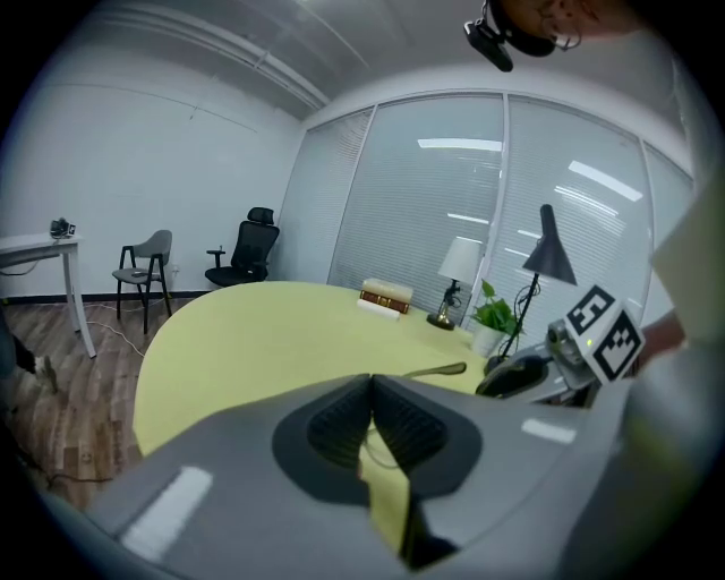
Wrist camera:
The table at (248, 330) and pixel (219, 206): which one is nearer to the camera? The table at (248, 330)
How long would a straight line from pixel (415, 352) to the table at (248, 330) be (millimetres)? 383 mm
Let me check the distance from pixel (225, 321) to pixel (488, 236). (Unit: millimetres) 1132 mm
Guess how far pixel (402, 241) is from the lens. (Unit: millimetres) 1068 mm
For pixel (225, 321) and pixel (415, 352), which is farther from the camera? Pixel (415, 352)
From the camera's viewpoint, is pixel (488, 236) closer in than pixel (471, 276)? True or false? False
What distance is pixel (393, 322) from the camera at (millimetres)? 585 mm
